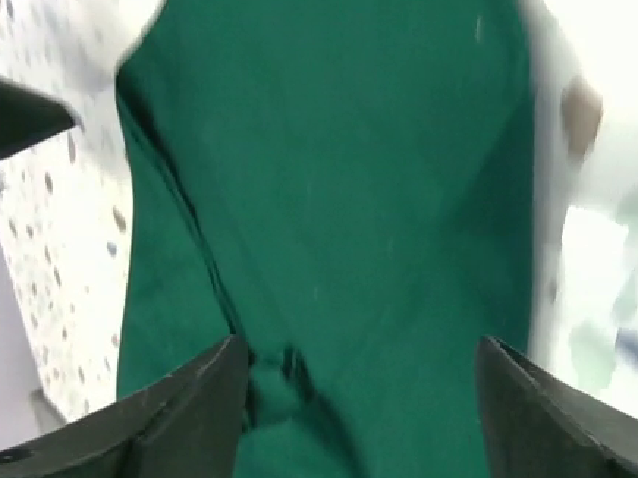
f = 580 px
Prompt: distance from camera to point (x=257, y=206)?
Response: Approximately 11.1 inches

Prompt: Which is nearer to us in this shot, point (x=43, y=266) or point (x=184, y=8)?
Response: Point (x=184, y=8)

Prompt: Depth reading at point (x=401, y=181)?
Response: Approximately 8.2 inches

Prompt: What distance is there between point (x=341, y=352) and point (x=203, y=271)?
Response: Approximately 4.5 inches

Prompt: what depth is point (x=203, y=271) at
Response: Approximately 13.5 inches

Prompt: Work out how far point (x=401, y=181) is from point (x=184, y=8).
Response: Approximately 5.7 inches

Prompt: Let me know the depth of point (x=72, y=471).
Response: Approximately 2.6 inches

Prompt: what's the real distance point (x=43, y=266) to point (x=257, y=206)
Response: Approximately 16.0 inches

